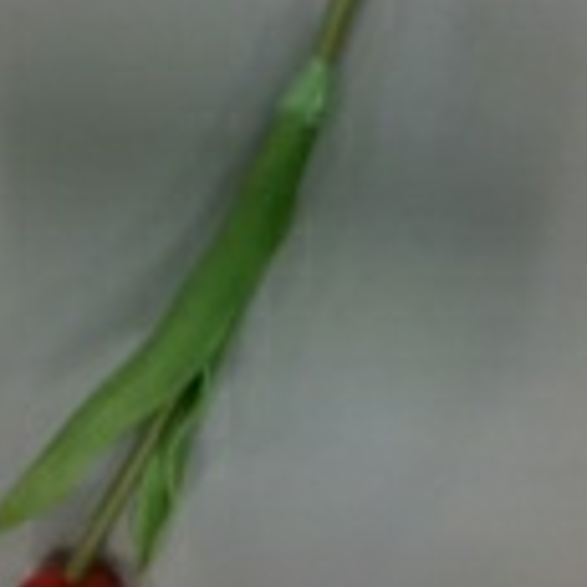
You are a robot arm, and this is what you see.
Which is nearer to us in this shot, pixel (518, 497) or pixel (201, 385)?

pixel (201, 385)

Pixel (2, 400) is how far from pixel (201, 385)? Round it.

~2 inches

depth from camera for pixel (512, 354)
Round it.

~7 inches

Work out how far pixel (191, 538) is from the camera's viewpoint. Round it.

~8 inches

